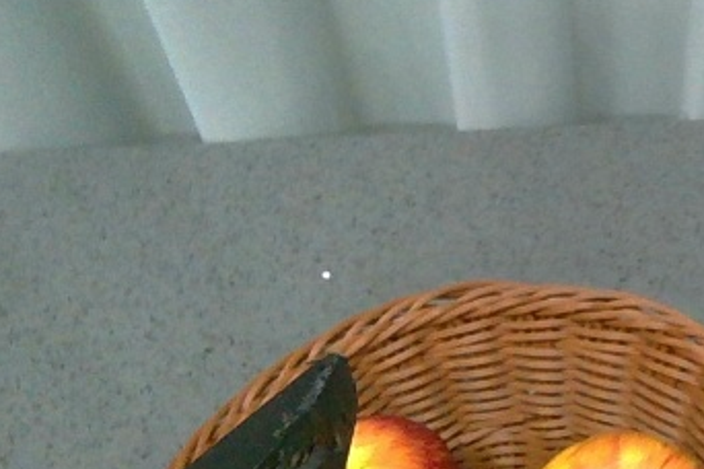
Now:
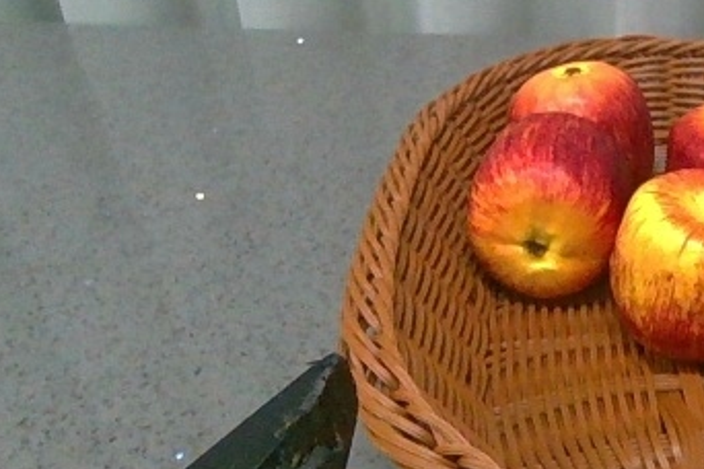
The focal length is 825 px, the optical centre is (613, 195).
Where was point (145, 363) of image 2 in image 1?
out of view
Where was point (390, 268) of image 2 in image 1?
out of view
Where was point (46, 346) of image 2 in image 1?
out of view
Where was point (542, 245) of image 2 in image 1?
out of view
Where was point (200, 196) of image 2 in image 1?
out of view
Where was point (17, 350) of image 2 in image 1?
out of view
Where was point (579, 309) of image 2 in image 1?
out of view
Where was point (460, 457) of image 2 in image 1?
out of view
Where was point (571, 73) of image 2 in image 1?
out of view
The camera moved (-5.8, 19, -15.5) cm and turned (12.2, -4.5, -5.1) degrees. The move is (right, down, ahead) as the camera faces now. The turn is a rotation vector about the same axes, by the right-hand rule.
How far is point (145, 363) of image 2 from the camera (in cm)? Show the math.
In image 1: out of view, so can't triangulate
Depth by eye ≈ 32.1 cm
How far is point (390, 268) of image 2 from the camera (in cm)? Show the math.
In image 1: out of view, so can't triangulate
Depth by eye ≈ 26.9 cm
